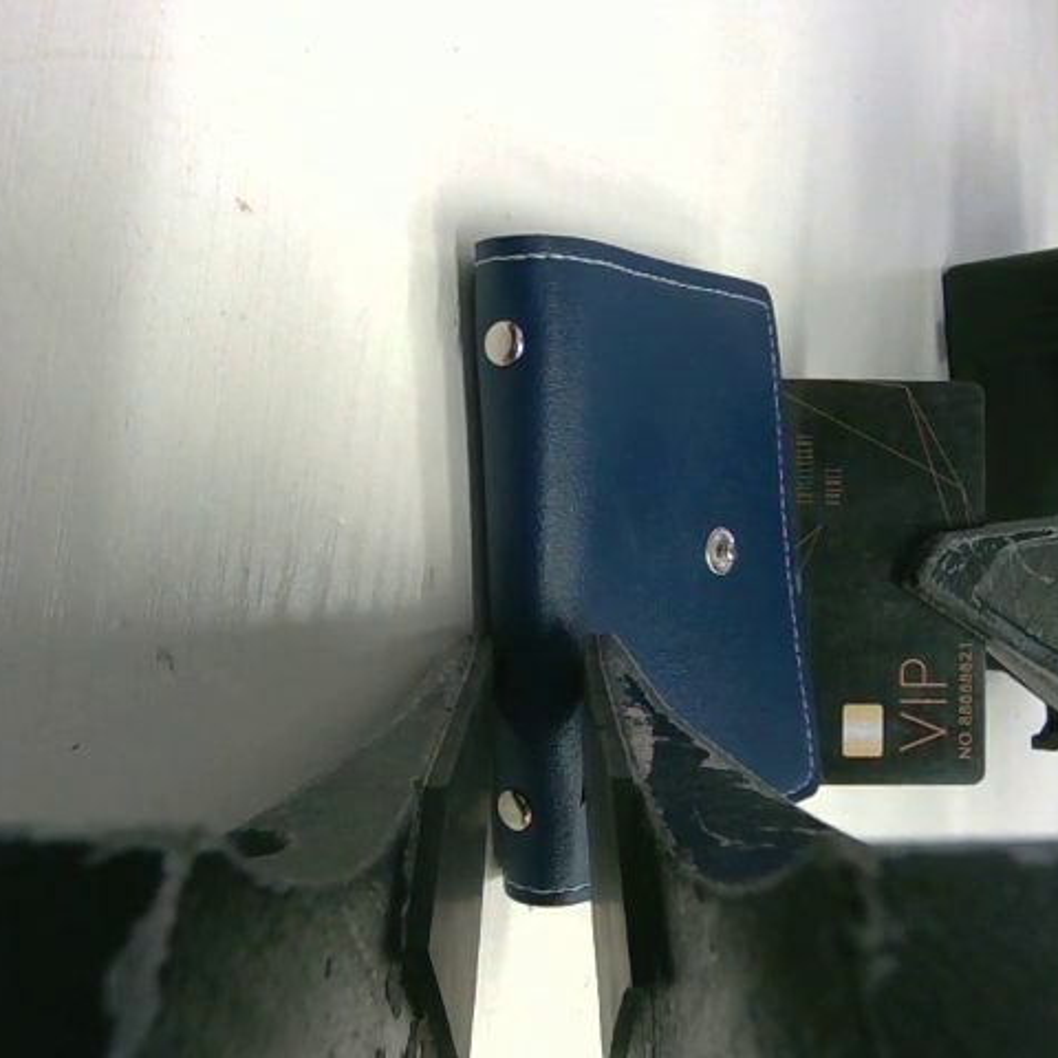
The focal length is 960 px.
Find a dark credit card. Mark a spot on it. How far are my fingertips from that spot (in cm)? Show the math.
Where the fingertips would meet: at (534, 651), depth ≈ 14.9 cm
Dark credit card: at (884, 435), depth ≈ 20.3 cm
Forward = object depth − fingertip depth = 20.3 − 14.9 = 5.4 cm
Right of the fingertips ≈ 7.4 cm
Down from the fingertips ≈ -3.9 cm
Total distance = √(forward² + right² + down²) = √(5.4² + 7.4² + (-3.9)²) = 10.0 cm
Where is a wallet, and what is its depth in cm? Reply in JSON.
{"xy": [624, 342], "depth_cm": 15.6}
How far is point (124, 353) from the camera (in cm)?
10.9
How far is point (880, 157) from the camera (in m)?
0.284
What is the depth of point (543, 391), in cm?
14.5
